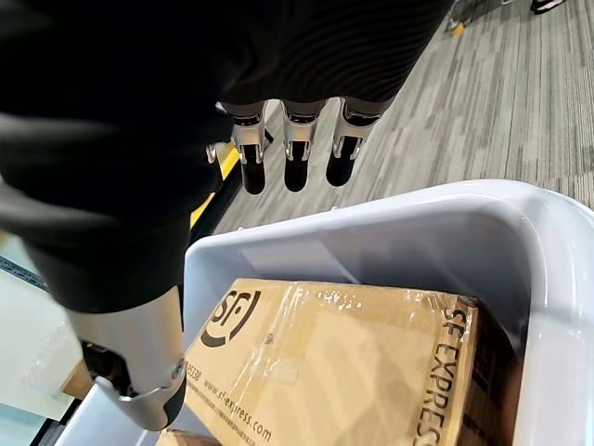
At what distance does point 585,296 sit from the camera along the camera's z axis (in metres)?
0.075

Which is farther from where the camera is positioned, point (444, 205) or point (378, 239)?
point (378, 239)

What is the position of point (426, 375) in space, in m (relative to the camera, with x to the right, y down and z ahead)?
(0.057, 0.055, 0.115)

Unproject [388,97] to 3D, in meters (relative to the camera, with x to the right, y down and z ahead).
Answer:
(0.034, -0.045, 0.094)

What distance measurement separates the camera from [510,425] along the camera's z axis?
0.118 metres

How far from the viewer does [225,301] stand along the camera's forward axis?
0.817 ft

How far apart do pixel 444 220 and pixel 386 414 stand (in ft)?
0.269

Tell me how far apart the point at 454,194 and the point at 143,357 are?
121mm

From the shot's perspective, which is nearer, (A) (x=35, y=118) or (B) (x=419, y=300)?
(A) (x=35, y=118)

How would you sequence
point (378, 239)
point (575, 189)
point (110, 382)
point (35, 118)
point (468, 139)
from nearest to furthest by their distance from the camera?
point (35, 118), point (110, 382), point (378, 239), point (575, 189), point (468, 139)

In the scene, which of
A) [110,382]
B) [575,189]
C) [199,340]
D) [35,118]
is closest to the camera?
[35,118]

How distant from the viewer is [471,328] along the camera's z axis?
0.116 metres

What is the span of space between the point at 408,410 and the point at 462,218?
77 millimetres

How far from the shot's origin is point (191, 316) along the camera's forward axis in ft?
0.988

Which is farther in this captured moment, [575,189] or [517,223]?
[575,189]

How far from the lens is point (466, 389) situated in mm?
105

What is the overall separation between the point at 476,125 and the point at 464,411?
1.039m

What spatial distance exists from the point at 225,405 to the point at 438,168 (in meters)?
0.935

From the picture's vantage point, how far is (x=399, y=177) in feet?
3.166

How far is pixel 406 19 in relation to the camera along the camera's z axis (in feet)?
0.203

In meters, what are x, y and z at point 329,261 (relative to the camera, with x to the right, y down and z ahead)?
(0.030, 0.016, 0.186)

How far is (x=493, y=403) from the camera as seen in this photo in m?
0.117

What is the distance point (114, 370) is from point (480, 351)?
0.413 feet
